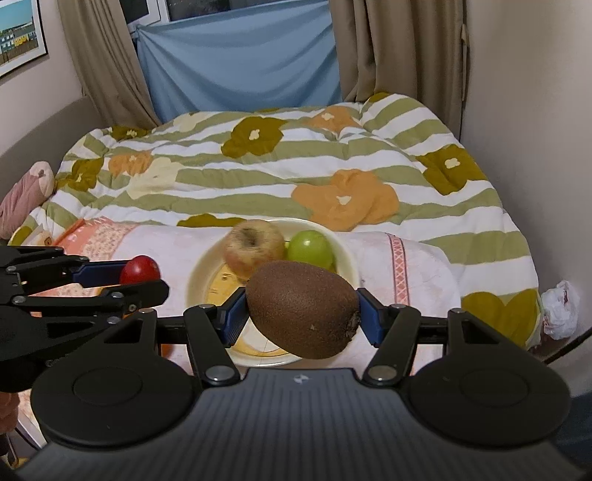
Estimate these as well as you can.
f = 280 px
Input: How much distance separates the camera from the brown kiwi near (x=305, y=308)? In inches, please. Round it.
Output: roughly 4 inches
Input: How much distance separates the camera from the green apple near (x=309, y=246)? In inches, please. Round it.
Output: roughly 12 inches
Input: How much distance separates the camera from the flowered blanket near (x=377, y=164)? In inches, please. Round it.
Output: roughly 30 inches
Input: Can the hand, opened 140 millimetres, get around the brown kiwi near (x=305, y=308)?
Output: yes
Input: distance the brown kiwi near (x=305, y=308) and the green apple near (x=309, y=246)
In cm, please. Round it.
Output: roughly 19 centimetres
